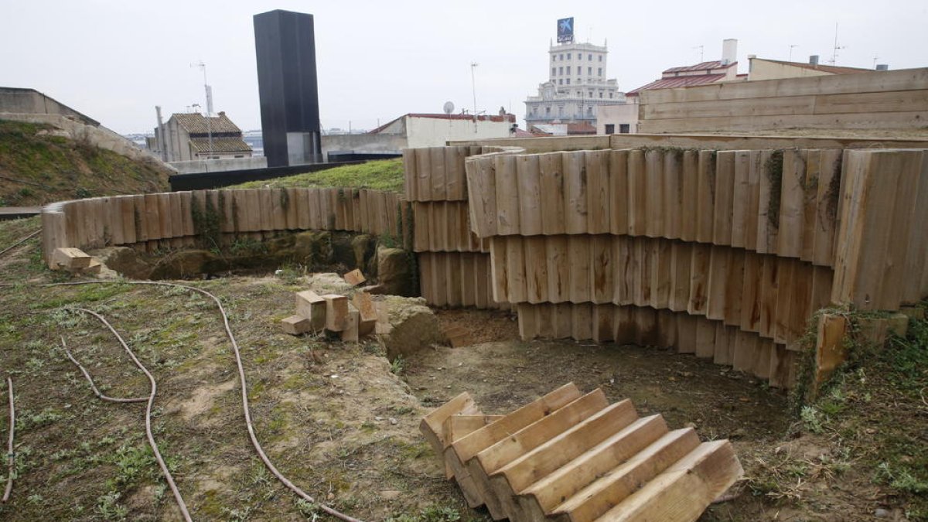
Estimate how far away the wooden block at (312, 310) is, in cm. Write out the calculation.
Endpoints: (311, 290), (311, 330)
Actual size: about 35.8 cm
Size in pixels = 330 - 290 = 40 px
Focal length: about 660 px
Depth = focal length * actual size / size in pixels = 660 * 35.8 / 40 = 590.7 cm
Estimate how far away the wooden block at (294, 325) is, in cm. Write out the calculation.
Endpoints: (280, 325), (311, 325)
Actual size: about 26.8 cm
Size in pixels = 311 - 280 = 31 px
Depth = focal length * actual size / size in pixels = 660 * 26.8 / 31 = 570.6 cm
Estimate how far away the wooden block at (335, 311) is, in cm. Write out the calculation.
Endpoints: (335, 294), (337, 332)
Actual size: about 34.0 cm
Size in pixels = sqrt((337 - 335)^2 + (332 - 294)^2) = 38 px
Depth = focal length * actual size / size in pixels = 660 * 34.0 / 38 = 590.5 cm
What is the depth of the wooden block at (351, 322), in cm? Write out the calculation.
Endpoints: (350, 302), (349, 342)
Actual size: about 35.9 cm
Size in pixels = sqrt((350 - 349)^2 + (342 - 302)^2) = 40 px
Depth = focal length * actual size / size in pixels = 660 * 35.9 / 40 = 592.4 cm
